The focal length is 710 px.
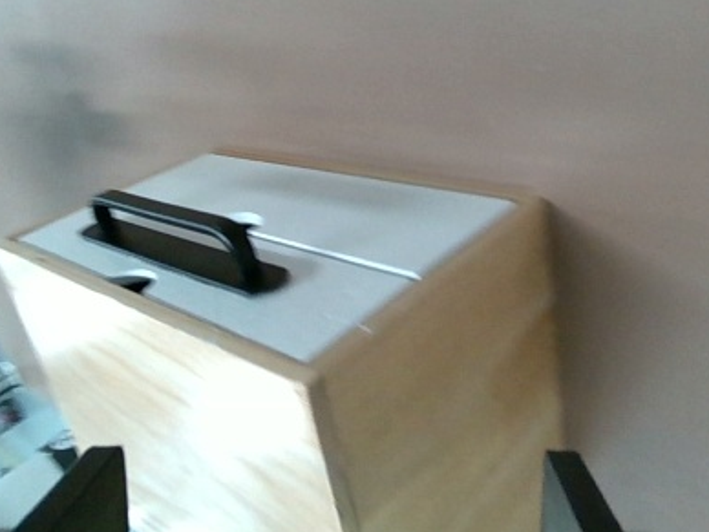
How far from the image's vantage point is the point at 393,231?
1.333 feet

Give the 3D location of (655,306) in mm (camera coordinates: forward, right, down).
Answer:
(389, 168, 22)

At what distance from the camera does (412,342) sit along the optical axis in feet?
1.132

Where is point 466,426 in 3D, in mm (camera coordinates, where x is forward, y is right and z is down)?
(397, 63, 88)

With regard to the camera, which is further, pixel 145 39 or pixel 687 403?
pixel 145 39

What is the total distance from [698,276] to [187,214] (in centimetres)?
28.5

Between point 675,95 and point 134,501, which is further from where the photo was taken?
point 134,501

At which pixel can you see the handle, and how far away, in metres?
(174, 242), 0.449 metres

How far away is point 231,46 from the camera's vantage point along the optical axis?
567 mm

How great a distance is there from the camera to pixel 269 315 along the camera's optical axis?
14.02 inches

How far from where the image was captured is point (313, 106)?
0.527 meters

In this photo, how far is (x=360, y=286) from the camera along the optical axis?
36.1cm

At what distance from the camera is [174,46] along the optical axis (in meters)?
0.625

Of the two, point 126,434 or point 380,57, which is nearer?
point 380,57

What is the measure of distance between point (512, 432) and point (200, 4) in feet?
1.346

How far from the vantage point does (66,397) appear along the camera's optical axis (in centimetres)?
55.8

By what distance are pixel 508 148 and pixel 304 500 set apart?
0.722 feet

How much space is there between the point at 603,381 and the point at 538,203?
0.409 feet
